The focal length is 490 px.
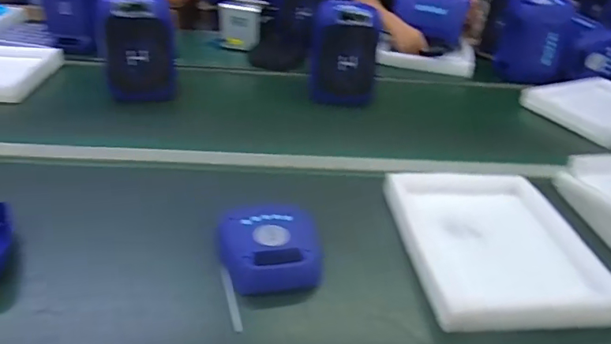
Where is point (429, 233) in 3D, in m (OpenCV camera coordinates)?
(0.206, 0.102, 0.816)

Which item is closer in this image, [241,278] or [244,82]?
[241,278]

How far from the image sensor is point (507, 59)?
1.477 meters

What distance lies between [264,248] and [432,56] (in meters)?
1.046

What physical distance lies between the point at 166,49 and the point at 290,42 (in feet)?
1.441

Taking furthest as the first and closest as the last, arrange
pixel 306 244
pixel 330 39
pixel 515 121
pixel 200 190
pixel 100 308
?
pixel 515 121 > pixel 330 39 > pixel 200 190 > pixel 306 244 > pixel 100 308

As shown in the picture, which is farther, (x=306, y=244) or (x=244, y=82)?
(x=244, y=82)

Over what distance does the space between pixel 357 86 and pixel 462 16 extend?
55.8 centimetres

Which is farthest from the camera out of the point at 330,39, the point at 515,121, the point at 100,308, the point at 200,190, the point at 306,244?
the point at 515,121

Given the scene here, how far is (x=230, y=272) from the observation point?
2.457ft

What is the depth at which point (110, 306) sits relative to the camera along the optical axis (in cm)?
67.7

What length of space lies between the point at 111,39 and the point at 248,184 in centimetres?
55.4

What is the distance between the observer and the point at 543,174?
1.041 m

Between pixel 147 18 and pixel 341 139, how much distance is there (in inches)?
27.00

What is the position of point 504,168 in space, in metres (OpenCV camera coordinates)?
(0.457, -0.008, 1.131)

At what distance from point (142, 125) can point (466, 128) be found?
0.981m

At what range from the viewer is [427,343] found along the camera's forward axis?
691mm

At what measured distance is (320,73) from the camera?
4.300 ft

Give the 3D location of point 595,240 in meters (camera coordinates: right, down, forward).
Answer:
(0.535, 0.126, 0.911)

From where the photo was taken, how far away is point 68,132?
136.9 cm

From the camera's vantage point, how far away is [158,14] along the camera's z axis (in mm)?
1203

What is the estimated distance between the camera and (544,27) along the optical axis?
1.429m

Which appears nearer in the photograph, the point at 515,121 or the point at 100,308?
the point at 100,308
